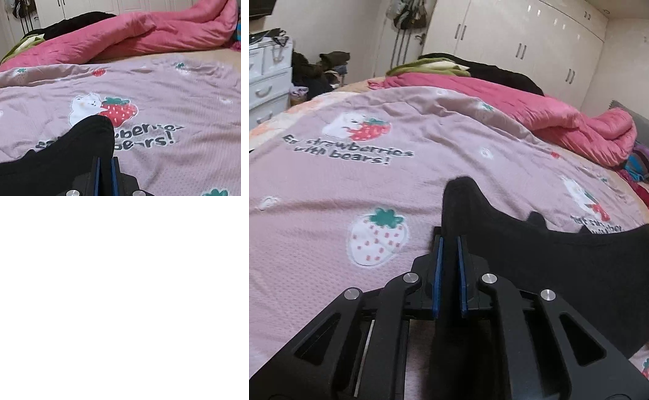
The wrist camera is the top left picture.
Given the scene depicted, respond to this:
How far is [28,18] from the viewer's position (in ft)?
8.174

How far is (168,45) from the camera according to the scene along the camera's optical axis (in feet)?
2.548

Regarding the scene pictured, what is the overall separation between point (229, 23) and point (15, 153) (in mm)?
1290

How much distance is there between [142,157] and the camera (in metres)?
0.217

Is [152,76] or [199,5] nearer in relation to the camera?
[152,76]

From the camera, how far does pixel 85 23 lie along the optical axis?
863 mm

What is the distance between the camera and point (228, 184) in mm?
153

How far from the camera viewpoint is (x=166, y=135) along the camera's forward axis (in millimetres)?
249

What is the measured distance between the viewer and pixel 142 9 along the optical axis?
2.238 m

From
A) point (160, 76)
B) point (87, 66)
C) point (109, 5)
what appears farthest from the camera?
point (109, 5)

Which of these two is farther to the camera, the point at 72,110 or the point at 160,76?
the point at 160,76

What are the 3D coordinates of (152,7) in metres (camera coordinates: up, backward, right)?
(1.384, -2.227, 0.505)

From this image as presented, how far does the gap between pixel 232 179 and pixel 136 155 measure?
0.455 feet

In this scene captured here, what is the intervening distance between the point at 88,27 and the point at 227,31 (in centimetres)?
85.1

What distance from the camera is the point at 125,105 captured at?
351 millimetres

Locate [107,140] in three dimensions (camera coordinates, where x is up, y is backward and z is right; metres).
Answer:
(-0.040, -0.151, -0.012)

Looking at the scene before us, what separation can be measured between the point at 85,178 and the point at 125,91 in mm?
337

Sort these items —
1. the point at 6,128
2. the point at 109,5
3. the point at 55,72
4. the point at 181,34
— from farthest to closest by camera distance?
the point at 109,5 → the point at 181,34 → the point at 55,72 → the point at 6,128

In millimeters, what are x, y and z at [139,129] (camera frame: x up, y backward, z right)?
(-52, -270, 31)

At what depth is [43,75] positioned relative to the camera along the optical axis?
0.555 meters

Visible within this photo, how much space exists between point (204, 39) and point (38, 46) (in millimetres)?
897

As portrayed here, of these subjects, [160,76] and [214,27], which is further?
[214,27]

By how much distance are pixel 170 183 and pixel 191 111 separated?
0.164m
